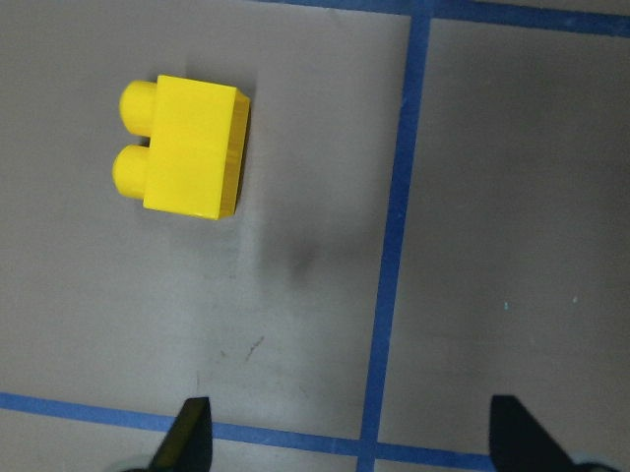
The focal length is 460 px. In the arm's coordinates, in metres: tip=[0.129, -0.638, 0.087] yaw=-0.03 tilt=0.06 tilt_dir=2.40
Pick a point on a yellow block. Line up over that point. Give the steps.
Yellow block: at (187, 172)
Spot straight below the gripper: (349, 330)
Offset right in the picture ≈ -0.075 m
Offset up in the picture ≈ 0.086 m
Picture right, in the arm's axes = (cos(yaw), sin(yaw)) = (cos(-0.03), sin(-0.03)) = (1.000, -0.030)
Picture up, in the arm's axes = (-sin(yaw), cos(yaw)) = (0.030, 1.000)
Move = offset right × picture right + offset up × picture up = -0.075 × (1.000, -0.030) + 0.086 × (0.030, 1.000) = (-0.072, 0.088) m
Target = tip + move = (0.129, -0.638) + (-0.072, 0.088) = (0.057, -0.550) m
Length of the move = √((-0.072)² + 0.088²) = 0.114 m
Lined up already (within 0.02 m)? 0.114 ≥ 0.02, so no
